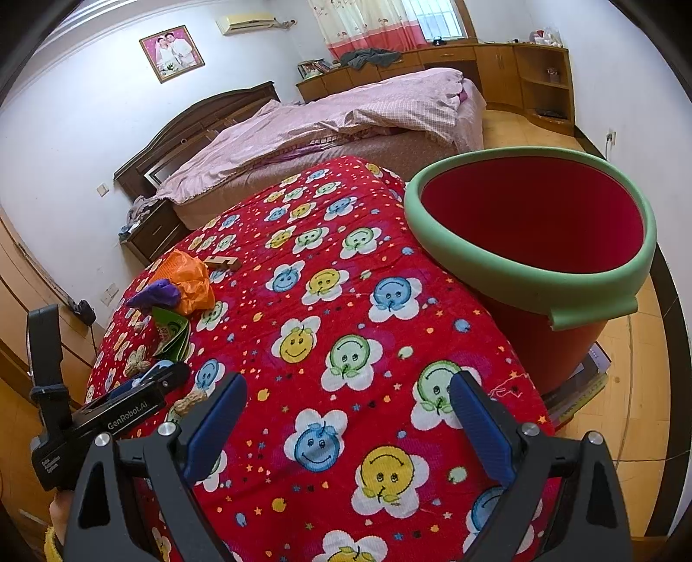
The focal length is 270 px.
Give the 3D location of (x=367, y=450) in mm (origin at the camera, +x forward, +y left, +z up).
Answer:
(118, -10, -75)

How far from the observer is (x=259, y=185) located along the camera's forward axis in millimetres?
1060

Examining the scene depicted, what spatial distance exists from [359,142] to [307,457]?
0.90 metres

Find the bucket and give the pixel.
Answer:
[536,268]

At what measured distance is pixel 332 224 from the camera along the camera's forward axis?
260mm

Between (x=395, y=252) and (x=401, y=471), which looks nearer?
(x=401, y=471)

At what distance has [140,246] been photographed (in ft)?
4.64

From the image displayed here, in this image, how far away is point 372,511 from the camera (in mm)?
96

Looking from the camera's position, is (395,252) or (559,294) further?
(395,252)

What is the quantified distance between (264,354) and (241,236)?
0.21 metres

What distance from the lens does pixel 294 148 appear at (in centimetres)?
92.8

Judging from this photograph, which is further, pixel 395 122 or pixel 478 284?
pixel 395 122

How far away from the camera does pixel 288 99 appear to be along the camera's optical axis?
264.7cm

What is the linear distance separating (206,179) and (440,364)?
1665 mm

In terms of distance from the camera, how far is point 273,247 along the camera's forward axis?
27.7 centimetres

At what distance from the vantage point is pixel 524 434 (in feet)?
0.21

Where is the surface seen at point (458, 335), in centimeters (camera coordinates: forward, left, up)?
(14.0, -6.3, -2.0)

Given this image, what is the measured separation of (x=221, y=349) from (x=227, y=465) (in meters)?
0.10
